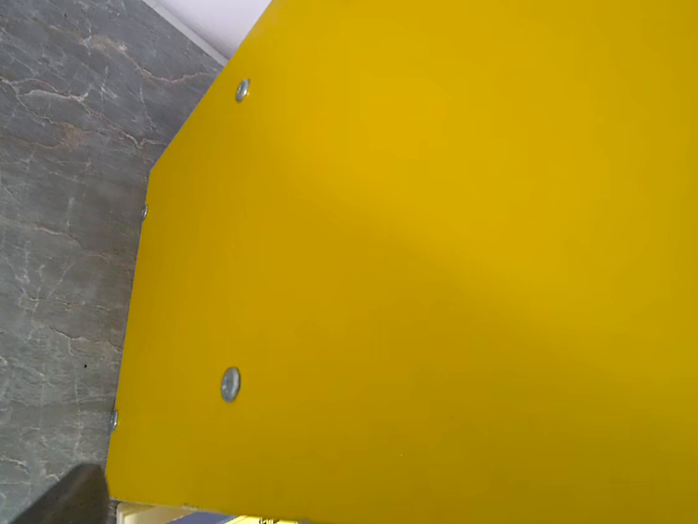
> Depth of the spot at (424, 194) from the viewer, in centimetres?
10.0 cm
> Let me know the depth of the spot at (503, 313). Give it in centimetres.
8.0 cm
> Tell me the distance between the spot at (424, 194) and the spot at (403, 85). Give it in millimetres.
33 mm
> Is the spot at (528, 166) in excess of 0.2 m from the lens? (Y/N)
N
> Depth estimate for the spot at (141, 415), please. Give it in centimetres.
20.1 cm
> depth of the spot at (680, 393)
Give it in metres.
0.062 m
